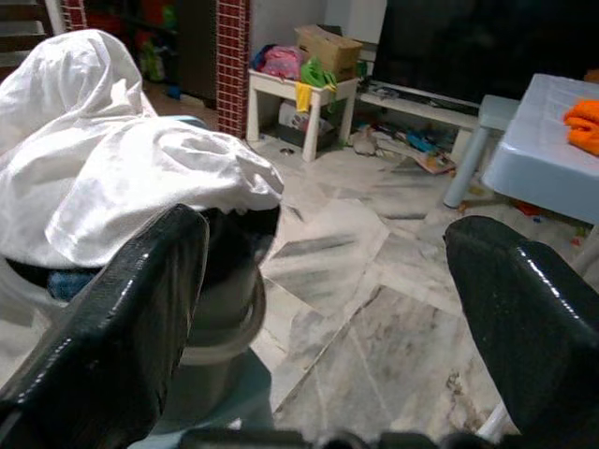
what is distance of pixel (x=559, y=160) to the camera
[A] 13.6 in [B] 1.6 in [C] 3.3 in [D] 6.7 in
[A]
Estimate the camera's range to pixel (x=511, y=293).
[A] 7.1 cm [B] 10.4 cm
[A]
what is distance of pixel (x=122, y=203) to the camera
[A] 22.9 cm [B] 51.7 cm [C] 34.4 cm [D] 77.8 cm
[C]
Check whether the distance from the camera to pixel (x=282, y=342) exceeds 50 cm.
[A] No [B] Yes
[B]
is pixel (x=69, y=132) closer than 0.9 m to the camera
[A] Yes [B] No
[A]
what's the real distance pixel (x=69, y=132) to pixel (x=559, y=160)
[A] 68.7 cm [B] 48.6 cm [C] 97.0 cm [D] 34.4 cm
[B]
